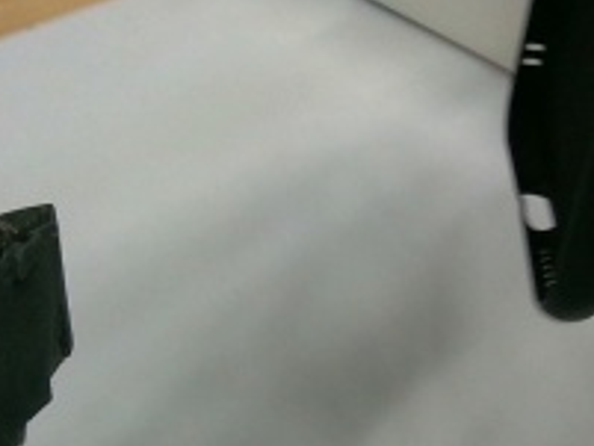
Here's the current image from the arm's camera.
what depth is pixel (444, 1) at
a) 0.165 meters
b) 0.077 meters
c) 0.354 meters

c

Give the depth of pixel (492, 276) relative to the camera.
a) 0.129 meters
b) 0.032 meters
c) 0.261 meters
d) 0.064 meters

c

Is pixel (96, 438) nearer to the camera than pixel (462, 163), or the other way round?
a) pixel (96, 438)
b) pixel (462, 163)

a

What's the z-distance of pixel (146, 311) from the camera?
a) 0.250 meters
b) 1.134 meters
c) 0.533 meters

a

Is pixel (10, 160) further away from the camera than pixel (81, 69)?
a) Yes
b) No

b

